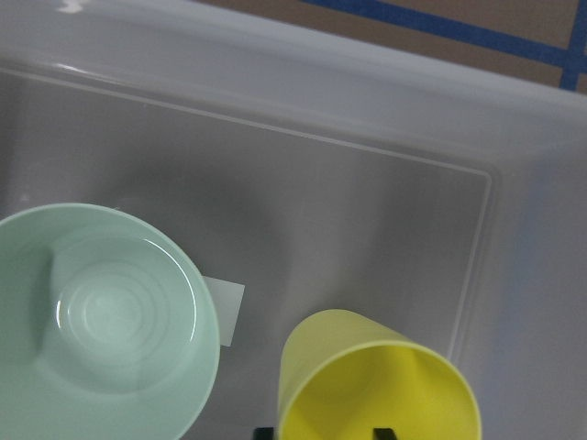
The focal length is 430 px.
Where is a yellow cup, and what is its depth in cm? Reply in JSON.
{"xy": [380, 385], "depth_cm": 21.8}
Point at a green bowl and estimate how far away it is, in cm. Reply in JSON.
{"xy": [101, 321], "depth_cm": 22.6}
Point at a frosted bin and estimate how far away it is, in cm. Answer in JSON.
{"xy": [367, 82], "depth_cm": 15.5}
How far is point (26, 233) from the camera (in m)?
0.195
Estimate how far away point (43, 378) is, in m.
0.221
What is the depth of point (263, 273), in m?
0.232
